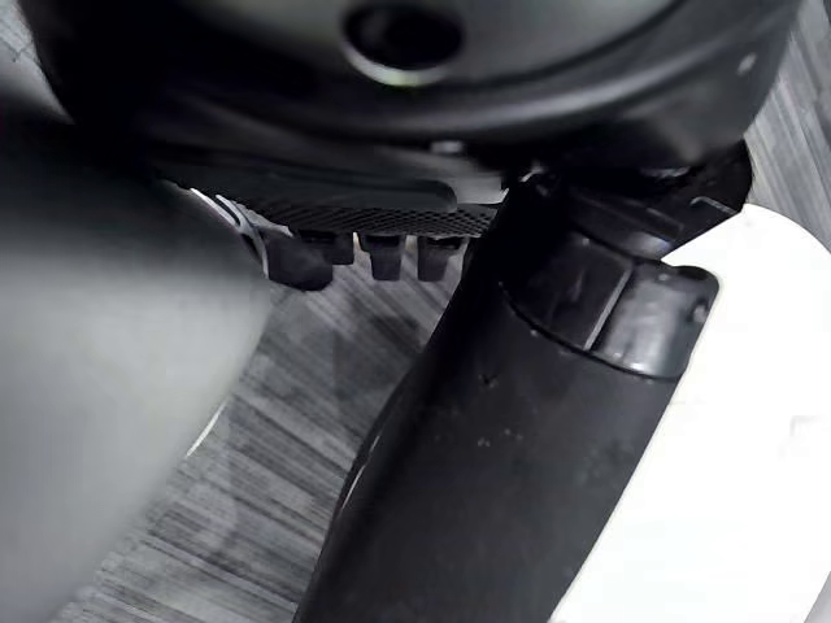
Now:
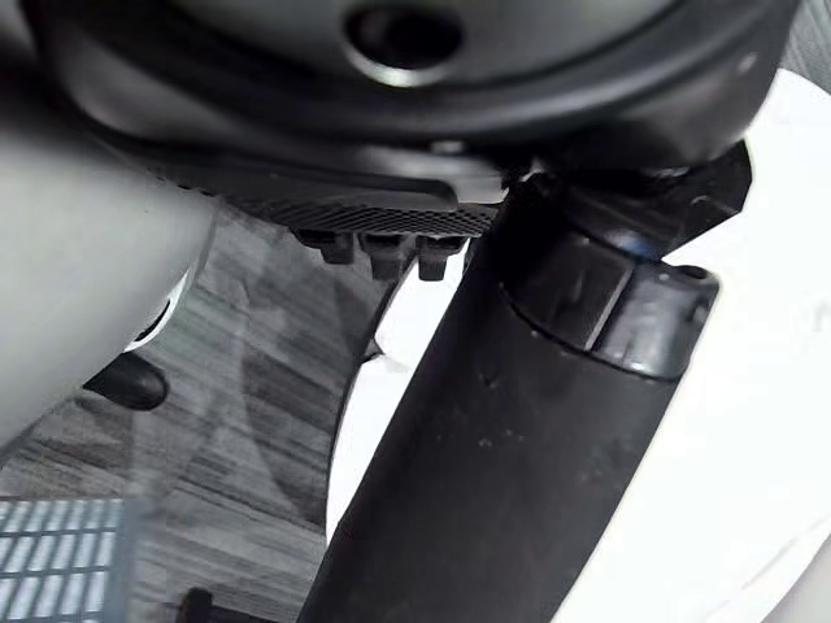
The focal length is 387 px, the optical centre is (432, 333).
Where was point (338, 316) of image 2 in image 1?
[332, 376]
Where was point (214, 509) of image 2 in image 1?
[173, 562]
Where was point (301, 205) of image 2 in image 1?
on the gripper
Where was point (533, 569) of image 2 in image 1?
moved
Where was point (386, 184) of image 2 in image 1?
on the gripper
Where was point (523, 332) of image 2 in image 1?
on the gripper
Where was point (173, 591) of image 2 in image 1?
out of view
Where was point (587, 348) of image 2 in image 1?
on the gripper
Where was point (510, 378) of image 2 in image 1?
on the gripper
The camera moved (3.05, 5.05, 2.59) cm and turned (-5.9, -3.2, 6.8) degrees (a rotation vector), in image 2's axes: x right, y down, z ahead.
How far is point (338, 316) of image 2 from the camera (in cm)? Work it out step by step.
Same point in image 1: (332, 376)
Lens distortion: small
With the camera's turn undone = (332, 376) rotated by (5.9, 3.2, -6.8) degrees = (359, 346)
Disparity in y = 346 - 316 = 30 px
Pixels from centre = 346 - 333 = 13 px
Depth = (focal length * move down - pixels from centre * move ahead) / disparity = (387 * 5.05 - 13 * 2.59) / 30 = (1954.35 - 33.67) / 30 = 1920.68 / 30 = 64.0 cm
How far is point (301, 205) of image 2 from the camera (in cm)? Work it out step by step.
Same point in image 1: it moves with the camera, so can't triangulate
Depth ~ 7.2 cm
